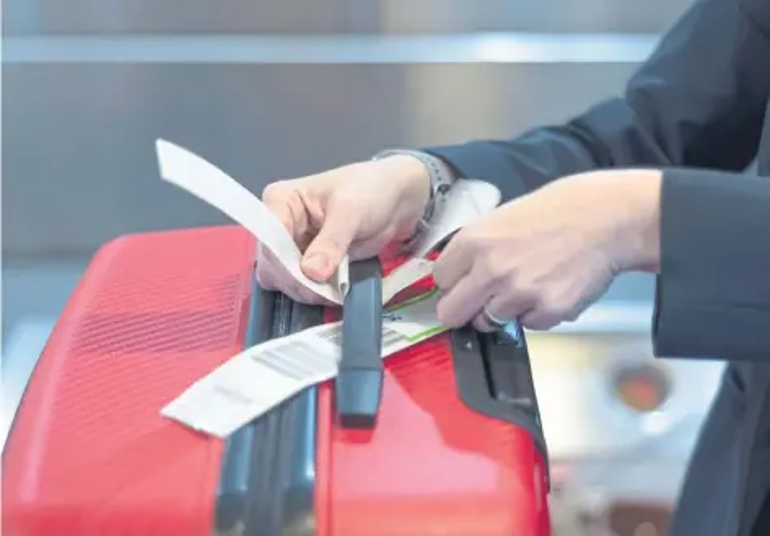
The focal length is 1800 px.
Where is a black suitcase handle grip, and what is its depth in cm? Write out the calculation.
Location: (362, 347)
Opposite edges: (357, 427), (367, 259)
Span in the image = sqrt((367 - 357)**2 + (427 - 259)**2) = 168 px
Actual span ~ 12.8 cm
Distance = focal length * actual span / span in the image = 1800 * 12.8 / 168 = 137.1 cm
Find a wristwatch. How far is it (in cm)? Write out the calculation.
Location: (435, 186)
Opposite edges: (420, 152), (433, 220)
Span in the image = sqrt((433 - 420)**2 + (220 - 152)**2) = 69 px
Actual span ~ 6.2 cm
Distance = focal length * actual span / span in the image = 1800 * 6.2 / 69 = 161.7 cm
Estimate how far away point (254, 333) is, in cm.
144.6
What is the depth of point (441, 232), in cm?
156.5
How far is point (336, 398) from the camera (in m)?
1.329
